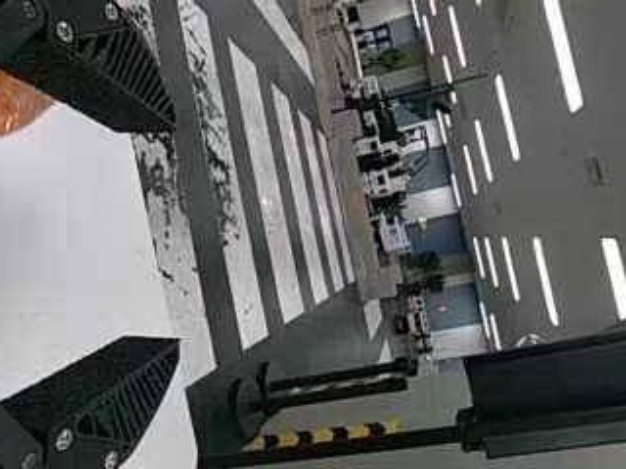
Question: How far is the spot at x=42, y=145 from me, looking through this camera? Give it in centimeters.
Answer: 46.6

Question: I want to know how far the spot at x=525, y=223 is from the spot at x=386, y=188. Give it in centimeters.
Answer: 352.7

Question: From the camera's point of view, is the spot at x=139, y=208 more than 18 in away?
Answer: Yep

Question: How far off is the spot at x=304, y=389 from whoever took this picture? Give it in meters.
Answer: 2.967

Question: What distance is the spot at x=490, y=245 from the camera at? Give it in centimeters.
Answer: 982.4

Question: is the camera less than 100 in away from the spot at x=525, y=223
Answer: Nope

